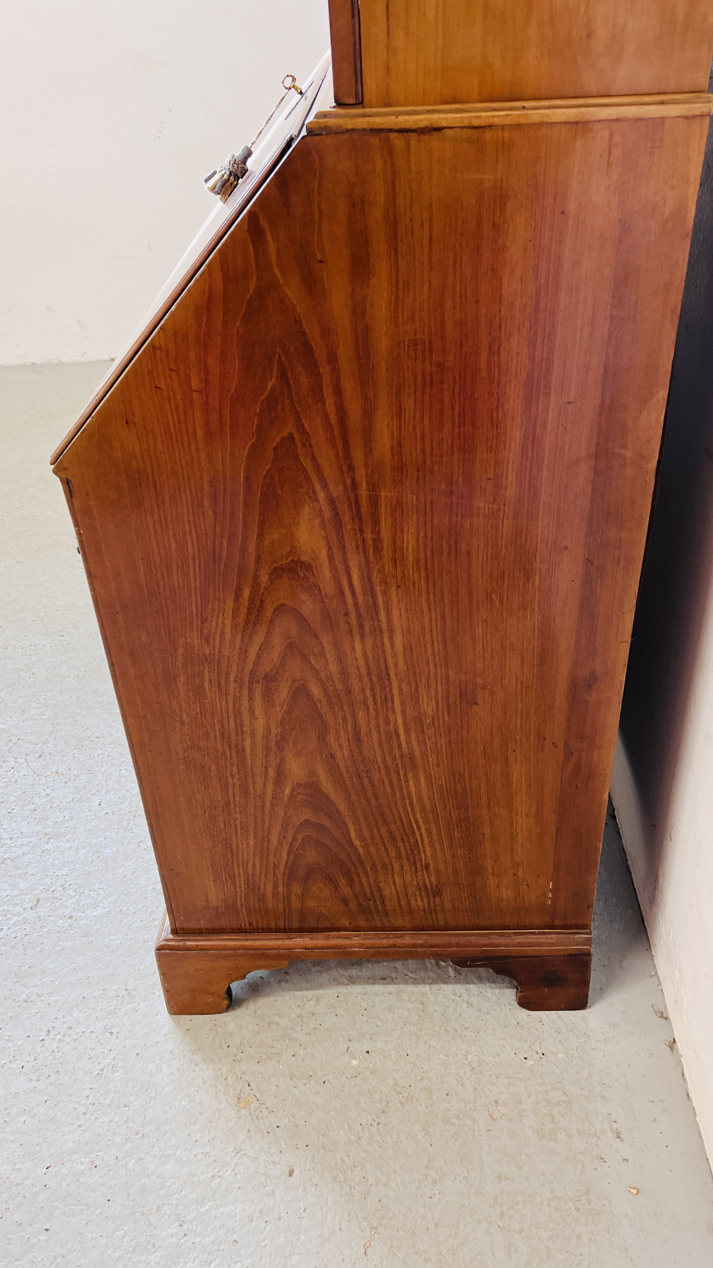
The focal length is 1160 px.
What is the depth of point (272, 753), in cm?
130.2
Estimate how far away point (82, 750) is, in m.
1.952
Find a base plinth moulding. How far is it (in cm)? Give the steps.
Position in the image: (495, 950)
Edge pixels: (156, 961), (590, 958)
Apparent size = sqrt((590 - 156)**2 + (961 - 958)**2) = 434 px
Actual size ~ 54.0 cm
Depth = focal length * actual size / apparent size = 1160 * 54.0 / 434 = 144.3 cm
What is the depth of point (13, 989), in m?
1.540
